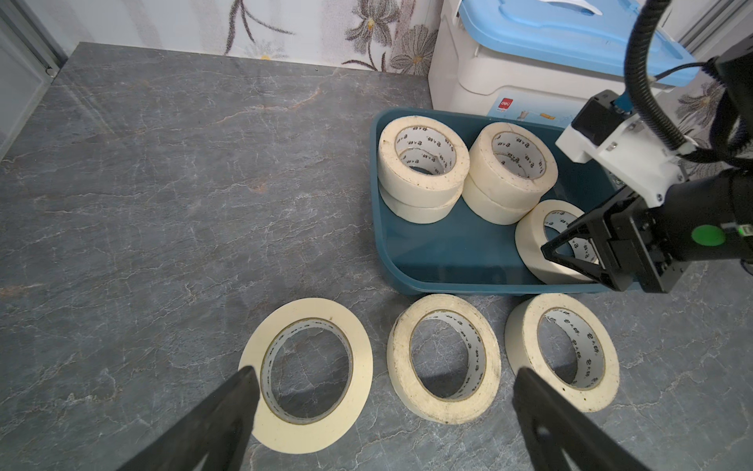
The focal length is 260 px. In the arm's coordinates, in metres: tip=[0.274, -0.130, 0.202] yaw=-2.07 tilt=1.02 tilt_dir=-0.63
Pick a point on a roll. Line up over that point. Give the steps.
Roll: pixel (288, 434)
Spot straight below the gripper: (344, 392)
Error right in the picture ≈ -0.043 m
Error up in the picture ≈ -0.028 m
Picture right, in the arm's axes = (cos(yaw), sin(yaw)) = (cos(-2.07), sin(-2.07)) = (-0.479, -0.878)
Picture up, in the arm's axes = (-sin(yaw), cos(yaw)) = (0.878, -0.479)
Move = error right × picture right + error up × picture up = -0.043 × (-0.479, -0.878) + (-0.028) × (0.878, -0.479) = (-0.004, 0.051) m
Target = tip + move = (0.274, -0.130) + (-0.004, 0.051) = (0.270, -0.079) m
Length of the move = √((-0.004)² + 0.051²) = 0.051 m
Already lined up (within 0.02 m)? 0.051 ≥ 0.02, so no
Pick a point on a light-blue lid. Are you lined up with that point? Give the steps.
Light-blue lid: pixel (576, 33)
Spot straight below the gripper: (344, 392)
Error right in the picture ≈ 0.248 m
Error up in the picture ≈ 0.361 m
Picture right, in the arm's axes = (cos(yaw), sin(yaw)) = (cos(-2.07), sin(-2.07)) = (-0.479, -0.878)
Picture up, in the arm's axes = (-sin(yaw), cos(yaw)) = (0.878, -0.479)
Move = error right × picture right + error up × picture up = 0.248 × (-0.479, -0.878) + 0.361 × (0.878, -0.479) = (0.198, -0.391) m
Target = tip + move = (0.274, -0.130) + (0.198, -0.391) = (0.472, -0.521) m
Length of the move = √(0.198² + (-0.391)²) = 0.438 m
Lined up (within 0.02 m)? 0.438 ≥ 0.02, so no
